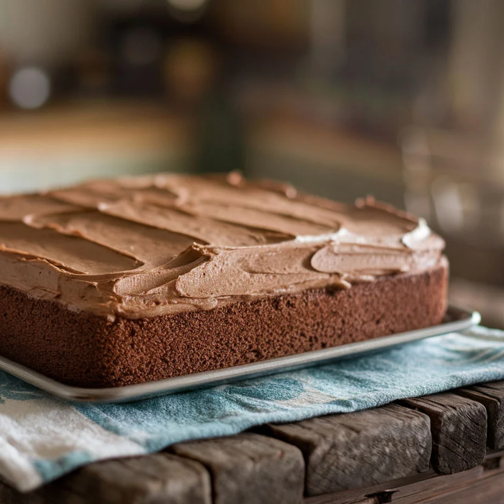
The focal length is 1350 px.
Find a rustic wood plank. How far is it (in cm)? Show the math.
Position in the image: (358, 446)
Edge pixels: (268, 433), (429, 440)
Size in the image = √((429 − 268)² + (440 − 433)²) = 161 px
Actual size ≈ 8.9 cm
Depth = focal length × actual size ÷ size in the image = 1350 × 8.9 ÷ 161 = 74.6 cm
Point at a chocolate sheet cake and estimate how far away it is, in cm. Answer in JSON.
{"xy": [164, 276], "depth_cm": 78.3}
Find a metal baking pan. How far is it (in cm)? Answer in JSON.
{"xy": [176, 382], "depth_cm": 75.3}
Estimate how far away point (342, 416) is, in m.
0.758
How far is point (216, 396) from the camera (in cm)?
78.4
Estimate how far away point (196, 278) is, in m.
0.789
